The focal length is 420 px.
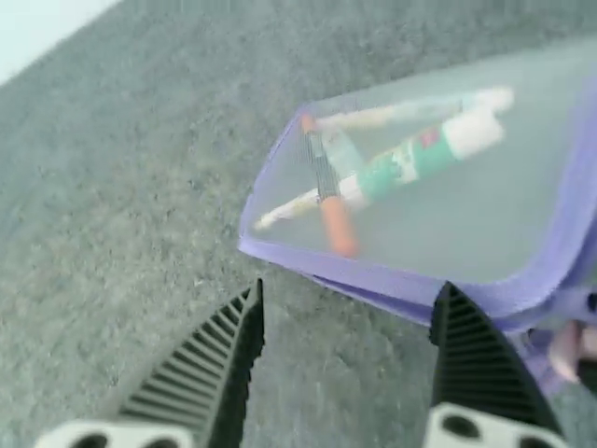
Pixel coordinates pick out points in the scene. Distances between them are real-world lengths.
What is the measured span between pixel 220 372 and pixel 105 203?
289mm

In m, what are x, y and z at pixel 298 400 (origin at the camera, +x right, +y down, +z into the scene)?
(0.001, 0.109, 0.262)

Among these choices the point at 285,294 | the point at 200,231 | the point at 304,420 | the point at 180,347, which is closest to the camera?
the point at 180,347

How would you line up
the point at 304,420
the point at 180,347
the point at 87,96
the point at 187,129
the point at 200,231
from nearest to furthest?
the point at 180,347 < the point at 304,420 < the point at 200,231 < the point at 187,129 < the point at 87,96

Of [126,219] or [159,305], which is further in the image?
[126,219]

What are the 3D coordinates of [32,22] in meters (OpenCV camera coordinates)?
(-0.236, -0.180, 0.374)

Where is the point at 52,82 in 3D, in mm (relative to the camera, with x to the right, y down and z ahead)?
(-223, -130, 386)

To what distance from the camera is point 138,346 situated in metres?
0.29

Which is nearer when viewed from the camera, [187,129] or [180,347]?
[180,347]

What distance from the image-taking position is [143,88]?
0.36 metres

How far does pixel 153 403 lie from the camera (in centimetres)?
7.6

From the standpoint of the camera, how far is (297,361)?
26.9 centimetres

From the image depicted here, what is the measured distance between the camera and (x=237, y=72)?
0.35m

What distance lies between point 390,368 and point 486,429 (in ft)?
0.64

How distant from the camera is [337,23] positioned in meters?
0.34

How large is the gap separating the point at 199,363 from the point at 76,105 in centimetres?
36.1

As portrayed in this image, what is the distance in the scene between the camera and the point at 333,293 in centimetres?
27.8

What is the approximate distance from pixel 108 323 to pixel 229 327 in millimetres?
243

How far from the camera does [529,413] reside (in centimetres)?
7.6

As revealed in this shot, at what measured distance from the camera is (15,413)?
0.30 meters

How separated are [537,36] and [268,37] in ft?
0.68

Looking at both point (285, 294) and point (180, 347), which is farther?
point (285, 294)

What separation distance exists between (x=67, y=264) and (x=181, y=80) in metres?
0.17
